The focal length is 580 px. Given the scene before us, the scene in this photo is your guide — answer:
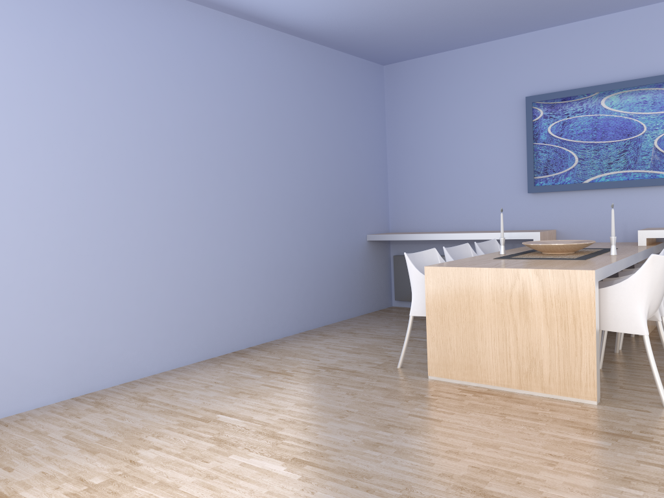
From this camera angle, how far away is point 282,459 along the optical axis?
253cm

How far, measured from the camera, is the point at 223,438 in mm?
2813

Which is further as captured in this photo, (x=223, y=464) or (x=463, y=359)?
(x=463, y=359)

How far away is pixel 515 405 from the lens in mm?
3093

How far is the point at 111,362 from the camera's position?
3782 millimetres

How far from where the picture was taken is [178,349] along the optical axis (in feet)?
13.8

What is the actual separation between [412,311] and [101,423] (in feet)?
6.60

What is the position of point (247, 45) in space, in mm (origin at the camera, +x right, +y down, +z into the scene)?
(-698, -1678, 4746)

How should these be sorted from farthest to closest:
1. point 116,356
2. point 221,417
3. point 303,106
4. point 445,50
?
point 445,50
point 303,106
point 116,356
point 221,417

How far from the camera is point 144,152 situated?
397 cm

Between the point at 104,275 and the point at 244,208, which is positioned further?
the point at 244,208

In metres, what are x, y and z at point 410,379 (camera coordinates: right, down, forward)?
(0.50, 0.83, 3.67)

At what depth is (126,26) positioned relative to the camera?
3860 millimetres

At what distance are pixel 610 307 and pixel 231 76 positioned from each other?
3233 mm

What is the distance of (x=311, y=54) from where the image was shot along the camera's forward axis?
5.40 meters

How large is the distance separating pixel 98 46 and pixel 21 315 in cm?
176

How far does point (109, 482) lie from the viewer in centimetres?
238

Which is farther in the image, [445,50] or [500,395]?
[445,50]

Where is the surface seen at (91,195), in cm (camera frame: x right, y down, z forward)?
(-153, -34, 367)

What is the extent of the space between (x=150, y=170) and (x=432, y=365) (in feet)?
7.63

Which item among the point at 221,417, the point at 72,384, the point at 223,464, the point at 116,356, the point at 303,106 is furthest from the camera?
the point at 303,106

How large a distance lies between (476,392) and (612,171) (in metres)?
2.74

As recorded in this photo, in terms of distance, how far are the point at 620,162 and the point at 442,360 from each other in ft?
8.75
